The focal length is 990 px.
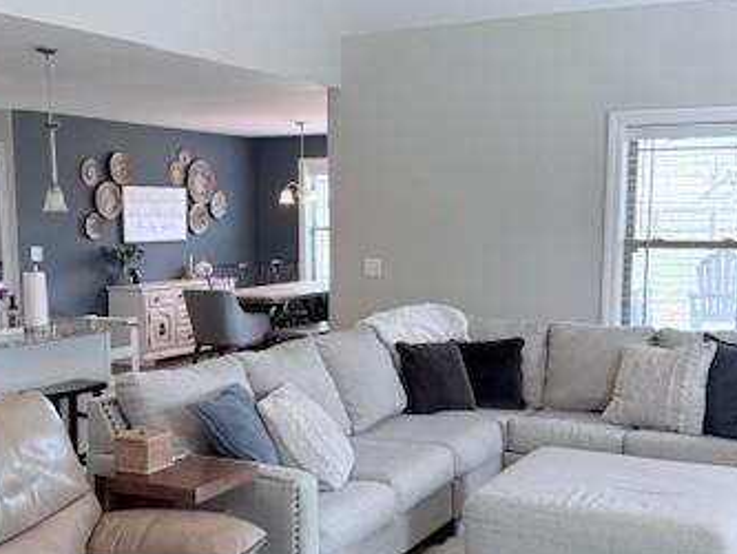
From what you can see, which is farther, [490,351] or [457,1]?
[457,1]

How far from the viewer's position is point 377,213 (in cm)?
691

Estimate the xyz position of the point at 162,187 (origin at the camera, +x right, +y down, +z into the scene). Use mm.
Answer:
(-2274, -982, 10949)

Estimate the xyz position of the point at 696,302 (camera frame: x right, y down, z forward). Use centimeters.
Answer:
(199, 16, 602)

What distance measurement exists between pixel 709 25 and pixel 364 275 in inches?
108

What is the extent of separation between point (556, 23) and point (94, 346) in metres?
3.43

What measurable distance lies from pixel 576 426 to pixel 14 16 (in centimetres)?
320

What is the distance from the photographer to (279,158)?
1238cm

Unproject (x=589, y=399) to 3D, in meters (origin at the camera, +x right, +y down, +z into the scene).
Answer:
(1.16, 0.64, 5.14)

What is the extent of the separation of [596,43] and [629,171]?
81cm

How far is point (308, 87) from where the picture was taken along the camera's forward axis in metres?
7.11

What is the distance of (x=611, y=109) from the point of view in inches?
241

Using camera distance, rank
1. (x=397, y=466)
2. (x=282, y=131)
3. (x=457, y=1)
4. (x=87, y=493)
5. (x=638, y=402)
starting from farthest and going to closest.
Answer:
(x=282, y=131) → (x=457, y=1) → (x=638, y=402) → (x=397, y=466) → (x=87, y=493)

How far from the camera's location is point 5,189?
9.27 m

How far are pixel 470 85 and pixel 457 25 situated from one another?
396 mm

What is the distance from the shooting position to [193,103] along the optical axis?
8323 mm

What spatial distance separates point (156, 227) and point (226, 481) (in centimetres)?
815

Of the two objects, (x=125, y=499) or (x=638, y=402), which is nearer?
(x=125, y=499)

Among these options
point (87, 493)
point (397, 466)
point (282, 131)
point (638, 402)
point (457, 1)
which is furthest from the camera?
point (282, 131)

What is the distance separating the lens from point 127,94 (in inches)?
303

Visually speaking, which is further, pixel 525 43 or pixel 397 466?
pixel 525 43

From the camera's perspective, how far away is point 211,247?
11817 mm

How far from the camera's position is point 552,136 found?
6310 mm
